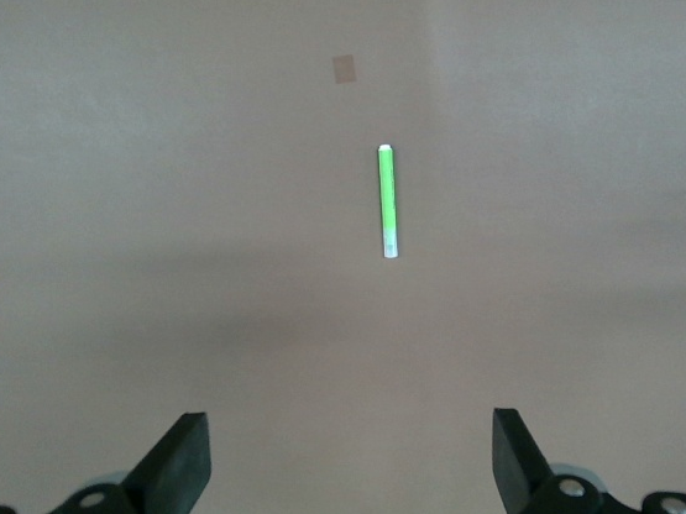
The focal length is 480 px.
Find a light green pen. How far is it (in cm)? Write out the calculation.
Location: (386, 152)
Endpoints: (385, 145), (390, 257)
Size in the image = √((390 - 385)² + (257 - 145)²) = 112 px
Physical size ≈ 13.3 cm
Distance = focal length × physical size / size in the image = 480 × 13.3 / 112 = 57.0 cm
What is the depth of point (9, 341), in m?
0.601
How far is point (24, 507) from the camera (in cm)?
63.7
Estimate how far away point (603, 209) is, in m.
0.571
